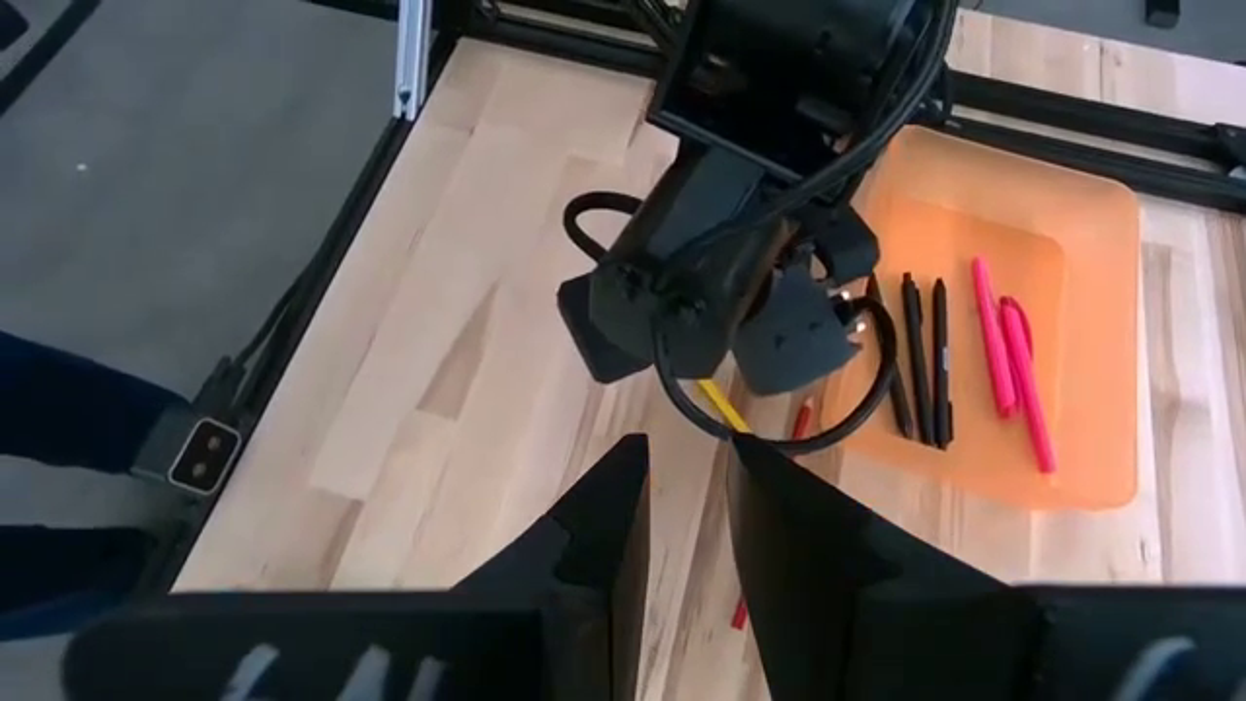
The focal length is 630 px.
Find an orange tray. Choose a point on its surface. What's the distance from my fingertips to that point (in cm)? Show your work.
Where the fingertips would meet: at (696, 457), depth: about 10.9 cm
Orange tray: at (958, 201), depth: about 53.7 cm
Forward = object depth - fingertip depth = 53.7 - 10.9 = 42.8 cm
Right of the fingertips: about 26.7 cm
Down from the fingertips: about -14.6 cm
Total distance = sqrt(forward^2 + right^2 + down^2) = sqrt(42.8^2 + 26.7^2 + (-14.6)^2) = 52.5 cm
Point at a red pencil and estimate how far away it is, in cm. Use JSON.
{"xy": [806, 405], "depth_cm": 46.8}
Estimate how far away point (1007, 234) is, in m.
0.532
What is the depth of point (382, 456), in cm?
44.0
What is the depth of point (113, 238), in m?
1.465
